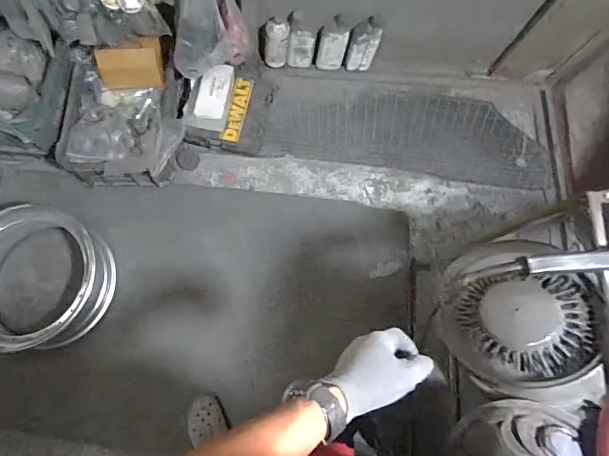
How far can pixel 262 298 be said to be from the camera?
4.438 ft

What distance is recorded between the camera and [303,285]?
135.3cm

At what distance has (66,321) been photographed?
1.060m

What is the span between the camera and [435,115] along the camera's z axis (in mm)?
1477

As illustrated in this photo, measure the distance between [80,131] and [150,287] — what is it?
0.551 meters

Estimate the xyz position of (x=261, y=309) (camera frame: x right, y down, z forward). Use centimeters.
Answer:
(-14.8, 26.8, 135.1)

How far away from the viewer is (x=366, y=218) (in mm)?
1383

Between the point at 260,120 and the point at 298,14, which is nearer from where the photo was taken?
the point at 298,14

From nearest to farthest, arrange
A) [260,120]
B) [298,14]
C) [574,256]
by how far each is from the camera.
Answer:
[574,256] < [298,14] < [260,120]

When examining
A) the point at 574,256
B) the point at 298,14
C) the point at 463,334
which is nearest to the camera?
the point at 574,256

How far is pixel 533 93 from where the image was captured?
4.780 feet

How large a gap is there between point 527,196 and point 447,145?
11.73 inches

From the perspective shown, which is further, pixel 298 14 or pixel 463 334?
pixel 298 14

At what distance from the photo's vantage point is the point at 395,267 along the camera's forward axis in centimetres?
135.9

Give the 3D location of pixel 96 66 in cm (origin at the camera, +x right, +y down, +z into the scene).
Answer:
(-67.6, -52.6, 121.4)

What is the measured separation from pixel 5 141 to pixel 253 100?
0.834 m

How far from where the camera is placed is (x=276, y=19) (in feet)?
4.112

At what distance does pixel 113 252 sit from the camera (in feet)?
4.218

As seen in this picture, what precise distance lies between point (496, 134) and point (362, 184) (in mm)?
512

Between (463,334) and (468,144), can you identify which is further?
(468,144)

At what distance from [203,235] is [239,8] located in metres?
0.743

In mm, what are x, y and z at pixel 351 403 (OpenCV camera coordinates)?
(47, 184, 449)

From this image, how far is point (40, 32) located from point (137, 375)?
1.077 meters
